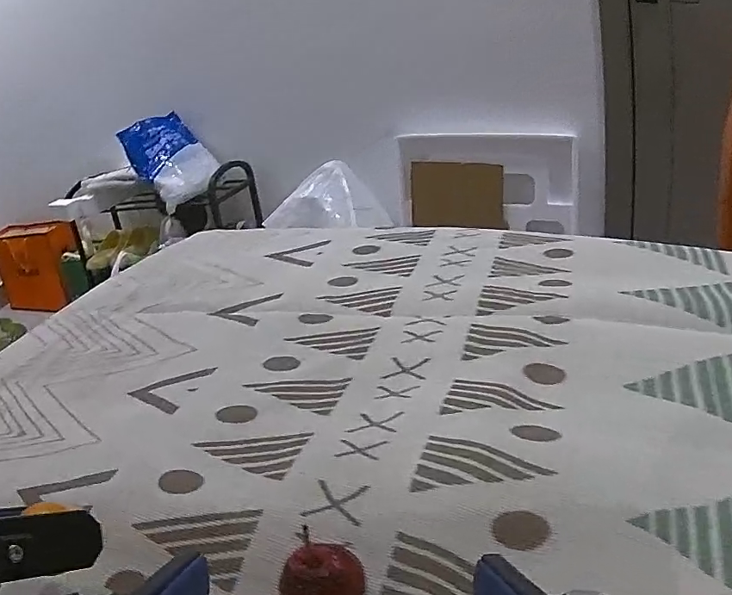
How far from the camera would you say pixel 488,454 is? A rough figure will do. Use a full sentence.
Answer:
The camera's distance to pixel 488,454 comes out to 0.23 m.
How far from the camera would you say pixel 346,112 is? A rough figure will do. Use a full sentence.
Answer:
The camera's distance to pixel 346,112 comes out to 1.74 m.
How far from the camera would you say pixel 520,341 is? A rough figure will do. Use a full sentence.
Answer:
The camera's distance to pixel 520,341 comes out to 0.30 m.
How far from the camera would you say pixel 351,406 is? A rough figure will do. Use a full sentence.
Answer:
The camera's distance to pixel 351,406 comes out to 0.27 m.
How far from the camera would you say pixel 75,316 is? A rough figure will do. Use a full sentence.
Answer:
The camera's distance to pixel 75,316 comes out to 0.42 m.
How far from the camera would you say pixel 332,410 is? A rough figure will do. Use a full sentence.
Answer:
The camera's distance to pixel 332,410 comes out to 0.27 m.
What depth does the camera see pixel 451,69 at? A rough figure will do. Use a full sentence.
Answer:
From the viewpoint of this photo, pixel 451,69 is 1.59 m away.
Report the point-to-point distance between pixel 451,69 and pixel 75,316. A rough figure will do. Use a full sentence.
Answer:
The distance separating pixel 451,69 and pixel 75,316 is roughly 1.38 m.
